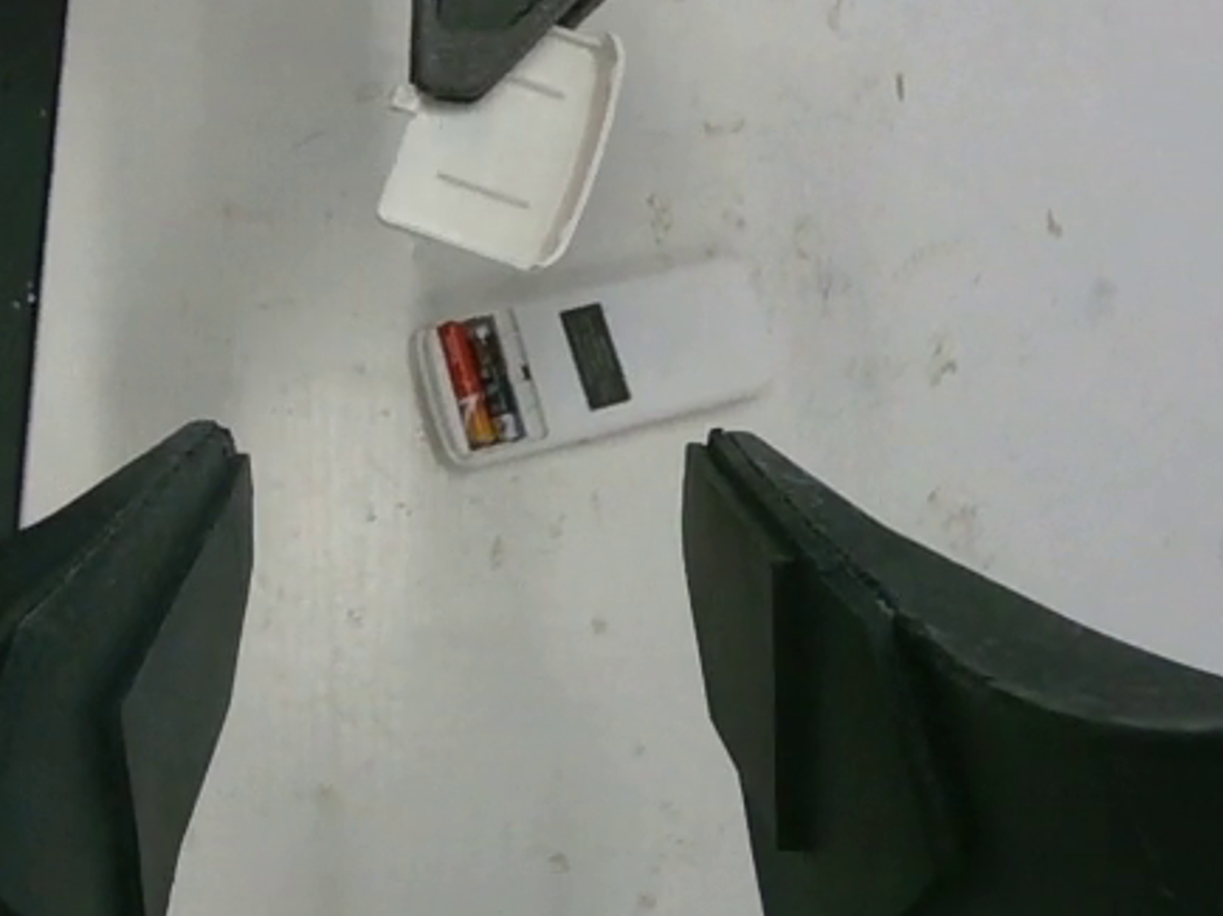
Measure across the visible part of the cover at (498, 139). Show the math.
Physical size ≈ 3.5 cm
Edges: (409, 121), (597, 160)
Size in pixels = √((597 − 409)² + (160 − 121)²) = 192 px
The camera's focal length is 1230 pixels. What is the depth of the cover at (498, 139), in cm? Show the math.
Depth = focal length × physical size ÷ size in pixels = 1230 × 3.5 ÷ 192 = 22.4 cm
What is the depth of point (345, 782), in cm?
38.9
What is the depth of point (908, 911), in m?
0.072
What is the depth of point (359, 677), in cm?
39.9
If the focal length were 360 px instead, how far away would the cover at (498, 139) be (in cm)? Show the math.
Depth = focal length × physical size ÷ size in pixels = 360 × 3.5 ÷ 192 = 6.6 cm
